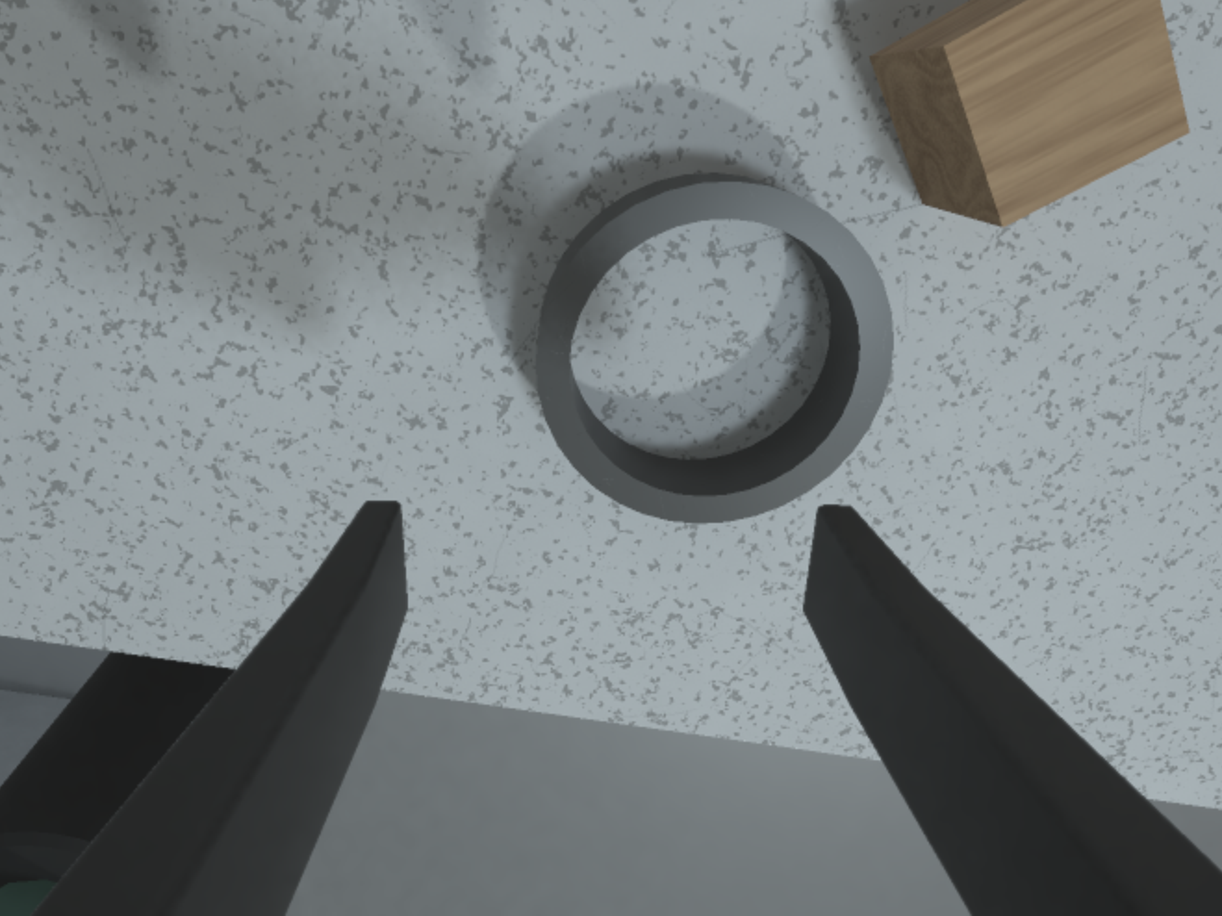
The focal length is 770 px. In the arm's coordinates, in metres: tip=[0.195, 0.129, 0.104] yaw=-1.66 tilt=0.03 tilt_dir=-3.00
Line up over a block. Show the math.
Block: pixel (1035, 86)
Where the gripper would land: (589, 374)
Gap right in the picture: about 0.089 m
Gap up in the picture: about 0.079 m
Picture right, in the arm's axes = (cos(yaw), sin(yaw)) = (cos(-1.66), sin(-1.66)) = (-0.089, -0.996)
Picture up, in the arm's axes = (-sin(yaw), cos(yaw)) = (0.996, -0.089)
Move = gap right * picture right + gap up * picture up = 0.089 * (-0.089, -0.996) + 0.079 * (0.996, -0.089) = (0.071, -0.096) m
Goal = tip + move = (0.195, 0.129) + (0.071, -0.096) = (0.266, 0.033) m
Length of the move = sqrt(0.071^2 + (-0.096)^2) = 0.119 m
Lined up to begin with (within 0.02 m)? 0.119 >= 0.02, so no
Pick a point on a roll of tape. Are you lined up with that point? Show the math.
Roll of tape: pixel (772, 457)
Where the gripper would land: (589, 374)
Gap right in the picture: about 0.053 m
Gap up in the picture: about -0.020 m
Picture right, in the arm's axes = (cos(yaw), sin(yaw)) = (cos(-1.66), sin(-1.66)) = (-0.089, -0.996)
Picture up, in the arm's axes = (-sin(yaw), cos(yaw)) = (0.996, -0.089)
Move = gap right * picture right + gap up * picture up = 0.053 * (-0.089, -0.996) + (-0.020) * (0.996, -0.089) = (-0.025, -0.051) m
Goal = tip + move = (0.195, 0.129) + (-0.025, -0.051) = (0.170, 0.078) m
Length of the move = sqrt((-0.025)^2 + (-0.051)^2) = 0.057 m
Lined up (within 0.02 m)? 0.057 >= 0.02, so no
